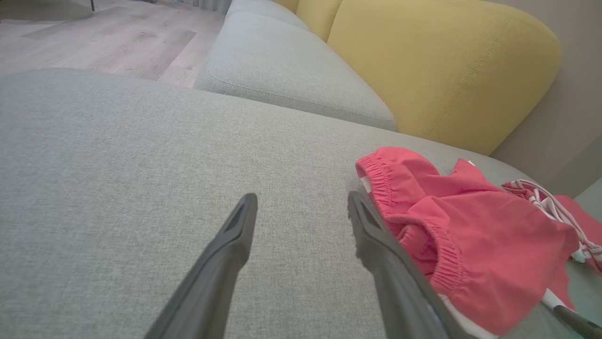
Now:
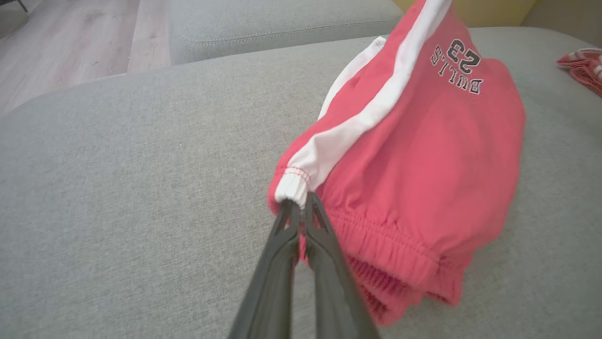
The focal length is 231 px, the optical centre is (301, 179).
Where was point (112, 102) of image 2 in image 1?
[125, 92]
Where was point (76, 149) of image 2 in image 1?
[75, 112]
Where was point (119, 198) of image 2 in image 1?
[89, 158]
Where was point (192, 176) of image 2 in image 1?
[159, 163]
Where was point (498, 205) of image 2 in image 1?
hidden
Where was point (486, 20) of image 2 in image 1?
[458, 143]
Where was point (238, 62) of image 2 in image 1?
[243, 103]
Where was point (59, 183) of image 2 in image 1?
[45, 130]
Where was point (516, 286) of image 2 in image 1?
out of view
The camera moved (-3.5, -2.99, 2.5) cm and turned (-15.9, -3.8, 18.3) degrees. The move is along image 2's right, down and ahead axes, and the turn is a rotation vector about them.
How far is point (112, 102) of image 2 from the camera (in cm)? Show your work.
Match in image 1: (125, 92)
Lens distortion: too large to triangulate
Depth by eye: about 25.0 cm
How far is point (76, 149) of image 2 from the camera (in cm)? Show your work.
Match in image 1: (75, 112)
Lens distortion: too large to triangulate
Depth by eye: about 20.5 cm
